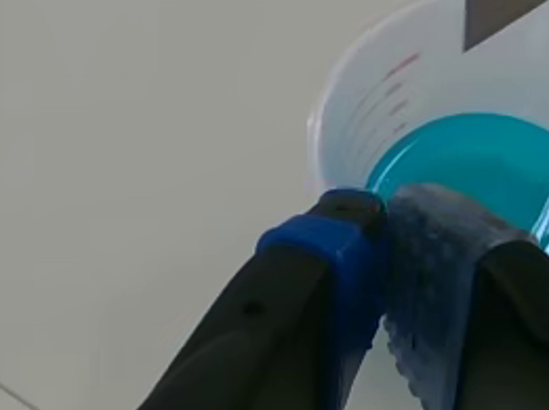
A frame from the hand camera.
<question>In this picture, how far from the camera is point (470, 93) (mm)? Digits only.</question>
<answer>267</answer>
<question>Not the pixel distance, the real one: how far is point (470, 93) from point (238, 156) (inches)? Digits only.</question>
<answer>4</answer>
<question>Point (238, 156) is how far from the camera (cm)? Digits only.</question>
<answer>32</answer>
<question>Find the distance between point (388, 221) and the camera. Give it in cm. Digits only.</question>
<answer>12</answer>
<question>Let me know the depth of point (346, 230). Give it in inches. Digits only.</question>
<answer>4</answer>
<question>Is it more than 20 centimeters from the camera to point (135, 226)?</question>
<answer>yep</answer>
